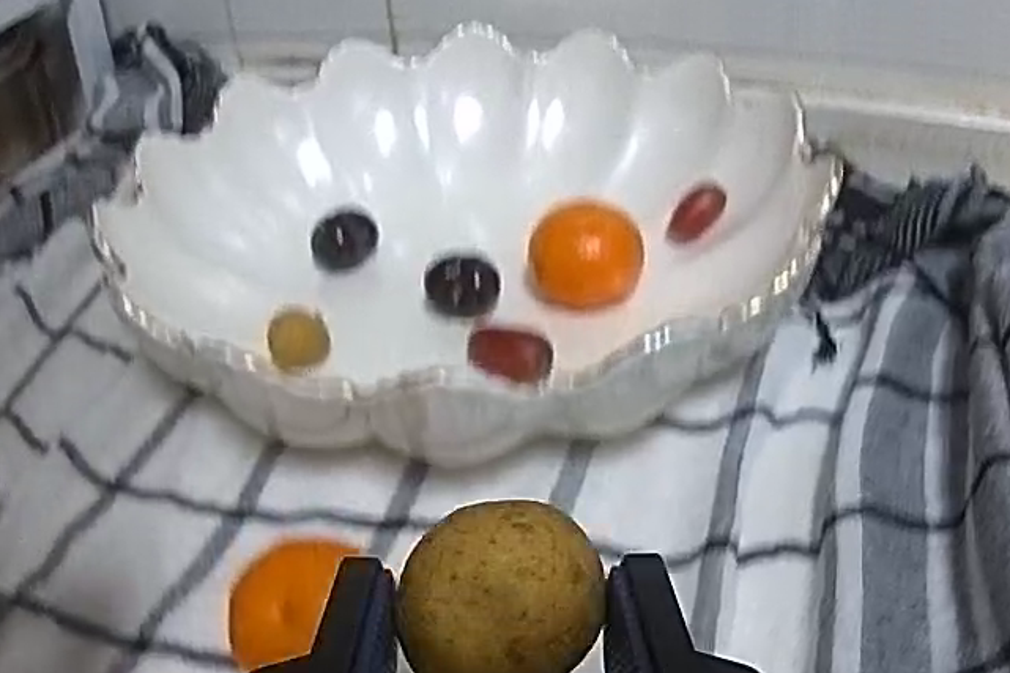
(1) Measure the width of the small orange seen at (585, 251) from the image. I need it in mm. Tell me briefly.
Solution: Just about 43mm.
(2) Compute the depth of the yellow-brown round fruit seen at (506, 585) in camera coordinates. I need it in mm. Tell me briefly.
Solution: Depth: 112mm.
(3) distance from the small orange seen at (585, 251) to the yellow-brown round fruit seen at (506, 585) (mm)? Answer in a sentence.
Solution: I'd say 257mm.
